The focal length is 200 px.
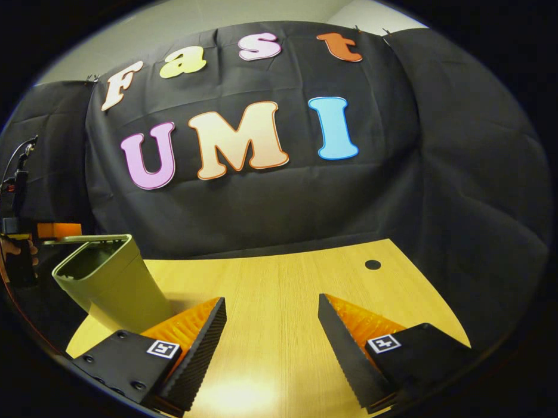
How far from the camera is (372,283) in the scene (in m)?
0.499

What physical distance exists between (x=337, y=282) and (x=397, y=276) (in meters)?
0.201

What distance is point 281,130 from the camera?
65.2 cm

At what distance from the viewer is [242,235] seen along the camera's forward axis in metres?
0.802

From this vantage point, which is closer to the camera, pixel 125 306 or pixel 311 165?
pixel 125 306

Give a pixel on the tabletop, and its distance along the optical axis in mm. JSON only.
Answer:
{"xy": [270, 282], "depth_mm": 581}

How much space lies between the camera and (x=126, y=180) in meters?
0.668

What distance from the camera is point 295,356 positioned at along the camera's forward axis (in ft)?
1.007

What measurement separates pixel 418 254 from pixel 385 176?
20.45 inches

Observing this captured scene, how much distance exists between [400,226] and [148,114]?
123.0 centimetres

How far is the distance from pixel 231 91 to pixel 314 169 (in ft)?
1.492

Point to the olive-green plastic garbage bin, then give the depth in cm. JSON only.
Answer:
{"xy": [117, 285], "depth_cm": 25.2}

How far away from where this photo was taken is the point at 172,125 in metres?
0.607

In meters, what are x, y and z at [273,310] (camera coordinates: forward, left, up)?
(0.463, 0.010, -0.306)

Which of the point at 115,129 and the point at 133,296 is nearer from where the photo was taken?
the point at 133,296

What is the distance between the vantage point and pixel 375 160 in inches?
27.26

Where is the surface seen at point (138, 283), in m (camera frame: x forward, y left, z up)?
(0.321, 0.309, -0.179)

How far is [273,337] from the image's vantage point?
0.371 meters
